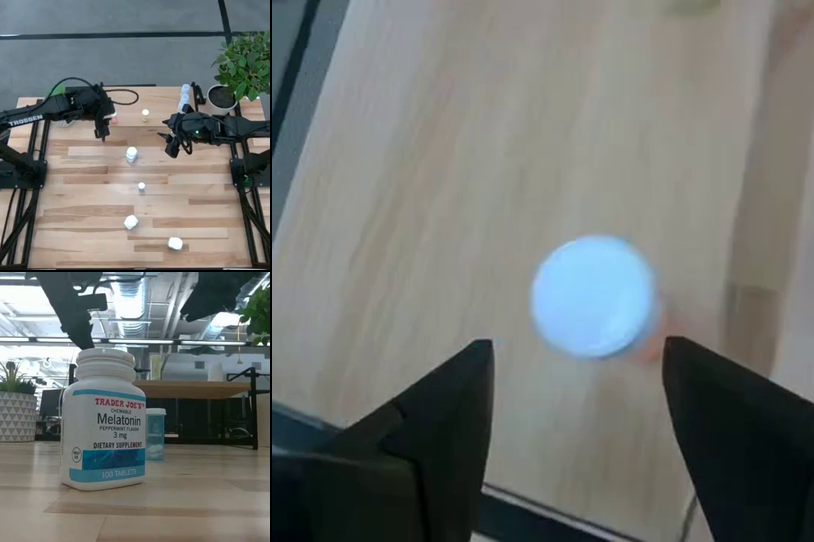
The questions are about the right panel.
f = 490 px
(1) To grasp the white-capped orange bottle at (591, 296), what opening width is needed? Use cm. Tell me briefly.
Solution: Maybe 2.8 cm.
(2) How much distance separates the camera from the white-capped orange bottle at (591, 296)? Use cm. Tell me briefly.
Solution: 10.3 cm or so.
